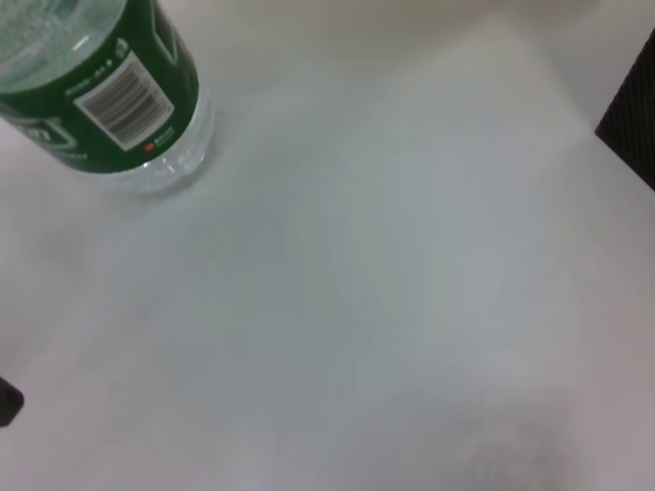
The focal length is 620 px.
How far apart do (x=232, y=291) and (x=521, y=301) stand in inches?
3.96

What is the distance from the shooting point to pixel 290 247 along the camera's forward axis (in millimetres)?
226

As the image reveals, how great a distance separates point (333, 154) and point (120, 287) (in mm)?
93

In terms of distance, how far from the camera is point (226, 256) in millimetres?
228

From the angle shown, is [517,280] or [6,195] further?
[6,195]

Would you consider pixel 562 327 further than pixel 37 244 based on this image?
No

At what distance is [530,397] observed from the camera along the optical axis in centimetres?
20.1

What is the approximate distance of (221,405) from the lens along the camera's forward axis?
0.696 feet

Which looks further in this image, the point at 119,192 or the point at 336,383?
the point at 119,192

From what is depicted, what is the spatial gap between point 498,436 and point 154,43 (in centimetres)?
16.0

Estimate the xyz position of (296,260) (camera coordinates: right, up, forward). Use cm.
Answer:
(-1.4, -0.5, 22.4)

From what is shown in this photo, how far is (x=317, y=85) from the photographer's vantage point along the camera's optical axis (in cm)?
24.4

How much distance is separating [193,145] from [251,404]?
9.3cm

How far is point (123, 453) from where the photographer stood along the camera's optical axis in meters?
0.212

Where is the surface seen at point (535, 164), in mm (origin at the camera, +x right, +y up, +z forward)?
(72, 30, 224)

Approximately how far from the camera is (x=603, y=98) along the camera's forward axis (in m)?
0.228

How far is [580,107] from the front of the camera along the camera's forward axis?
228 millimetres

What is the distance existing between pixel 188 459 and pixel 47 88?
124 mm

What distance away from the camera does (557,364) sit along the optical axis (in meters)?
0.203

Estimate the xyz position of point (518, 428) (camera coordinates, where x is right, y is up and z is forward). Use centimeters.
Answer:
(5.8, -5.8, 19.8)

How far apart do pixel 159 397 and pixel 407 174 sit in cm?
11.9
